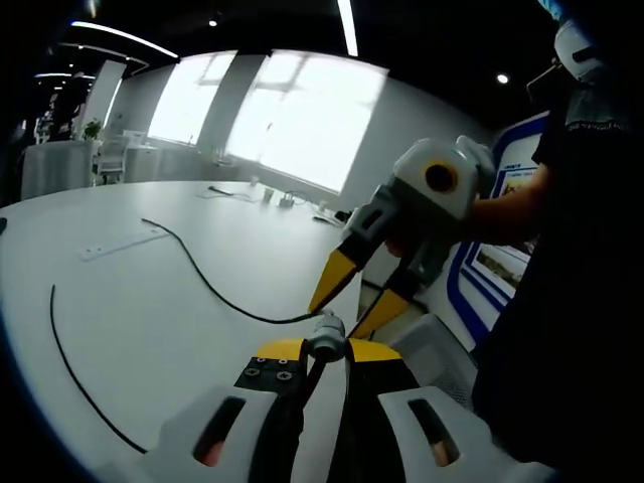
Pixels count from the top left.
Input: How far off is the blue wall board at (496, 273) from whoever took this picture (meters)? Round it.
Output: 1.4
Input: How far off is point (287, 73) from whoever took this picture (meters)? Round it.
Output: 2.3
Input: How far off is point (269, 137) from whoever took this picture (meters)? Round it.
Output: 2.5
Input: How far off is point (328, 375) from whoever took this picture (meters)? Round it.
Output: 0.3
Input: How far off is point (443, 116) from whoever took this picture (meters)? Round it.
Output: 2.0
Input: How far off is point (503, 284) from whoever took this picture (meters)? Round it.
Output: 1.2
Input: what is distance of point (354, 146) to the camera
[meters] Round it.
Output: 2.3
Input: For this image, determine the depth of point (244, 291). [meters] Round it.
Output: 0.4
